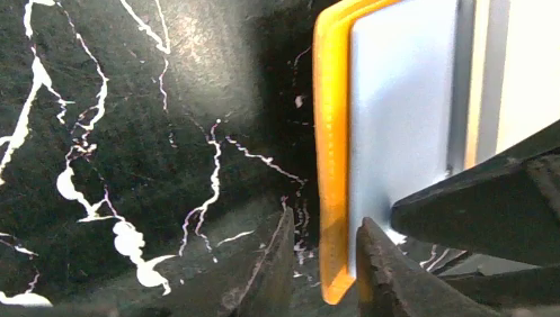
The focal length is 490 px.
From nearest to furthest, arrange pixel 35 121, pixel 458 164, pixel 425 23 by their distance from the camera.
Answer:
pixel 35 121 < pixel 425 23 < pixel 458 164

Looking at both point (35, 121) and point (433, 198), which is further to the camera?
point (433, 198)

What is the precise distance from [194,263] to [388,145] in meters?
0.079

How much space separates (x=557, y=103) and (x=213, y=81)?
6.27 inches

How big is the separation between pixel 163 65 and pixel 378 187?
83 millimetres

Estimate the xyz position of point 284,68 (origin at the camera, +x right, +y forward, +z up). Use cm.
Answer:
(0.2, 15.9, 2.9)

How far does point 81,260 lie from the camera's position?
154 millimetres

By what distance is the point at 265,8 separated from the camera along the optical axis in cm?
14.8

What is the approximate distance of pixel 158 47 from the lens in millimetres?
140

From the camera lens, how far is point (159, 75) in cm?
14.3

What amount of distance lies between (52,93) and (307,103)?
0.077m

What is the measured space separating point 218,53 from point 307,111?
38 mm

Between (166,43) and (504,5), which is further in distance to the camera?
(504,5)

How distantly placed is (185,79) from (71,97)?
31mm

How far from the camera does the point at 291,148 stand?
0.564 ft

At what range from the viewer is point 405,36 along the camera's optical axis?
156 mm

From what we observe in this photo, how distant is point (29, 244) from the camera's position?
0.479 feet

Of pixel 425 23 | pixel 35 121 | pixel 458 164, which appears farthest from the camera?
pixel 458 164

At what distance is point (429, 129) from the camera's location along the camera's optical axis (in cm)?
18.0

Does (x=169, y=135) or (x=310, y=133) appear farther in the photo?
(x=310, y=133)

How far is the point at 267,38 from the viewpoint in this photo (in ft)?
0.499

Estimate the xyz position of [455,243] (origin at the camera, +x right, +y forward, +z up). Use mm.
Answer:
(62, 167, -30)

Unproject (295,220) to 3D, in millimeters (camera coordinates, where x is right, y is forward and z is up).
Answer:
(6, 186, -24)
